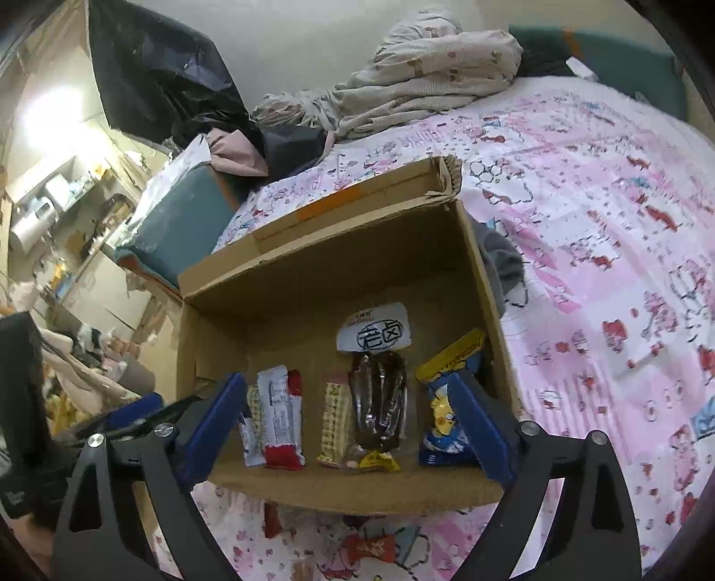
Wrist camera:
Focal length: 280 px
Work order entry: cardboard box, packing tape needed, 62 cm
Relative to the camera, is the open cardboard box located at 250,322 nearer than the white-and-red bar located at 282,420? Return a boolean. Answer: False
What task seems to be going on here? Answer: Packing or unpacking snacks
The spot at pixel 339,483: less than 300 millimeters from camera? Return a boolean. Answer: True
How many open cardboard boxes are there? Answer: One
Tell me if the yellow-and-blue bag located at 443,416 is farther away than the spot located at 374,328. Return a boolean. Answer: False
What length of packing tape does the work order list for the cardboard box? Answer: 62 cm
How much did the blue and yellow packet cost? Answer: The photo doesn't show a price, so I can't tell.
Tell me the distance from the viewpoint to the crumpled blanket located at 425,76. In millimetres, please. Answer: 613 millimeters.
